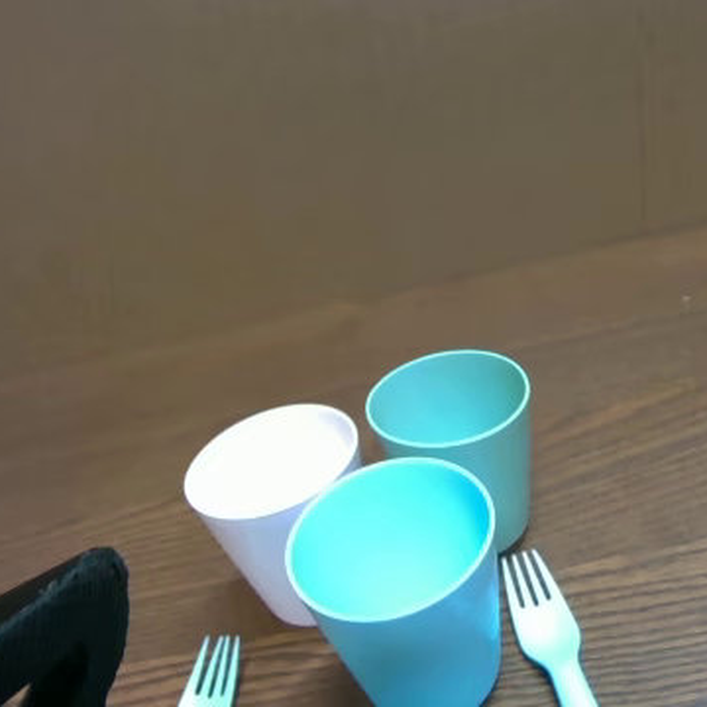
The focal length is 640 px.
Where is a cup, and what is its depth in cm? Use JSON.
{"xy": [268, 464], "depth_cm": 30.2}
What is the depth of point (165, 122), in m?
0.519
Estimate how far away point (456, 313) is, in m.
0.550
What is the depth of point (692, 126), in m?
0.568
